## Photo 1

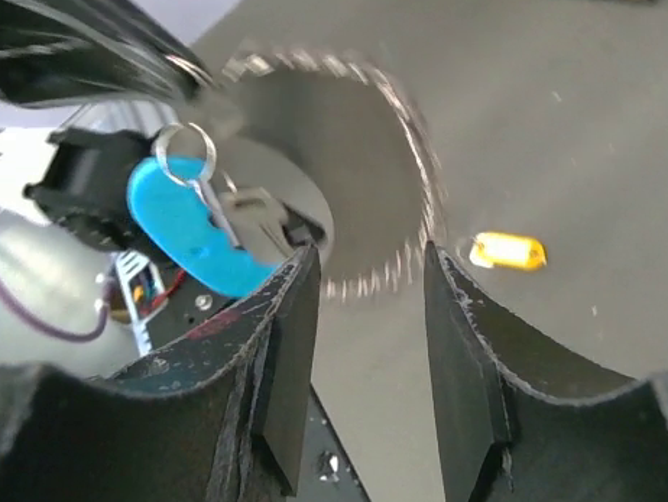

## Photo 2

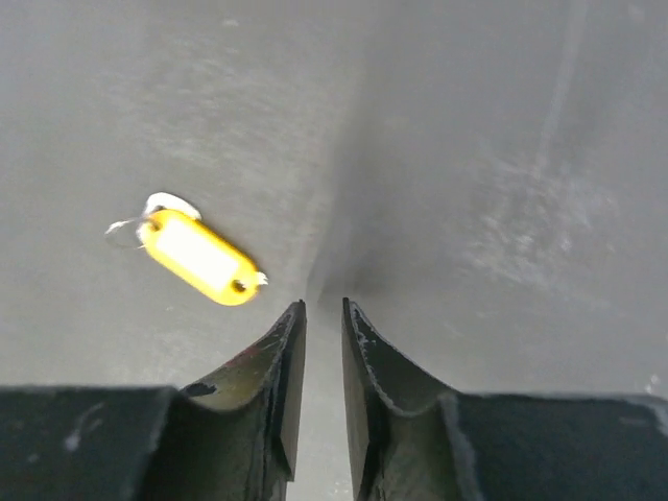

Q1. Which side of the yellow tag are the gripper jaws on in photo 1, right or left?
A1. Left

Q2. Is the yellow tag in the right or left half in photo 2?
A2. Left

